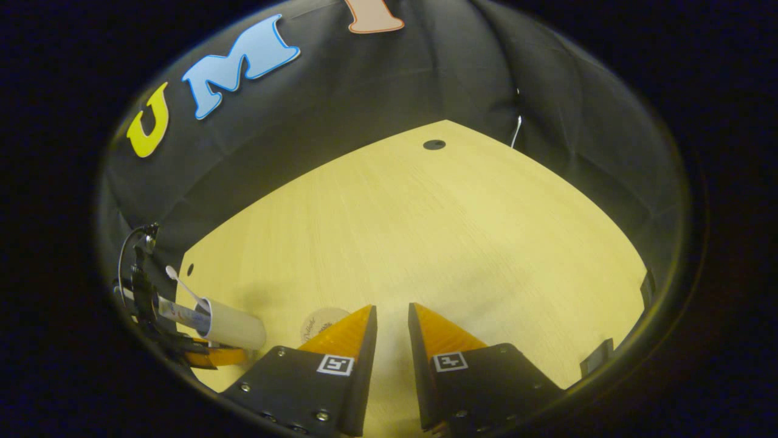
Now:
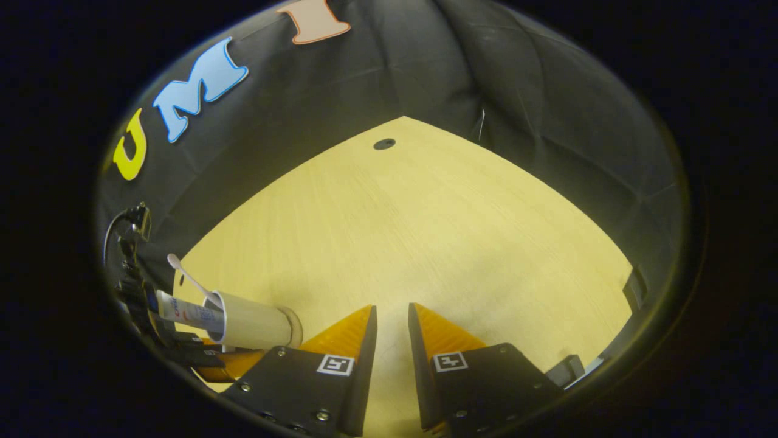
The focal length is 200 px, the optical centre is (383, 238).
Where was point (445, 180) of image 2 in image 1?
[498, 184]
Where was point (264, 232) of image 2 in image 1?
[301, 222]
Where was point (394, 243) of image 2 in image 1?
[457, 240]
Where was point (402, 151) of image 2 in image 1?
[451, 153]
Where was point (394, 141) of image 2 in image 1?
[441, 142]
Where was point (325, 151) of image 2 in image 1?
[367, 146]
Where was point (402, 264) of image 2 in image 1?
[466, 261]
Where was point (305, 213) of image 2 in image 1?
[351, 204]
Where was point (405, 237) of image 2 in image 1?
[467, 235]
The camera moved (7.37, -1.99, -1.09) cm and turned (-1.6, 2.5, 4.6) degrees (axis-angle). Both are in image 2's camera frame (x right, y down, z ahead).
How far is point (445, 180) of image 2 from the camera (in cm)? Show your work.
In image 1: (498, 184)
Lens distortion: too large to triangulate
Depth ~ 31.1 cm
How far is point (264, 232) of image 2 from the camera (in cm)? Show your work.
In image 1: (301, 222)
Lens distortion: too large to triangulate
Depth ~ 38.3 cm
